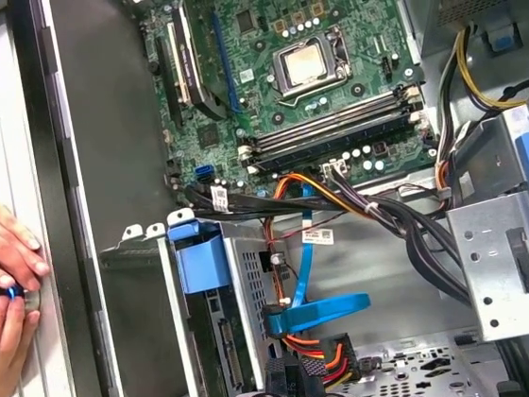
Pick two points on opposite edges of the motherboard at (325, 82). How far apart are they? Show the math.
Physical size ≈ 25.4 cm
Edges: (159, 105), (419, 70)
Size in the image = √((419 - 159)² + (105 - 70)²) = 262 px
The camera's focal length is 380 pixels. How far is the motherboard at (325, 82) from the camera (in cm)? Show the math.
Distance from the camera = focal length · physical size / size in the image = 380 · 25.4 / 262 = 36.8 cm
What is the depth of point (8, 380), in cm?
42.7
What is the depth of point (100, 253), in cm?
23.3
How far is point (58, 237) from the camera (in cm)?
22.3
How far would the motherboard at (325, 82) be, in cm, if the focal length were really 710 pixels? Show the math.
Distance from the camera = focal length · physical size / size in the image = 710 · 25.4 / 262 = 68.8 cm
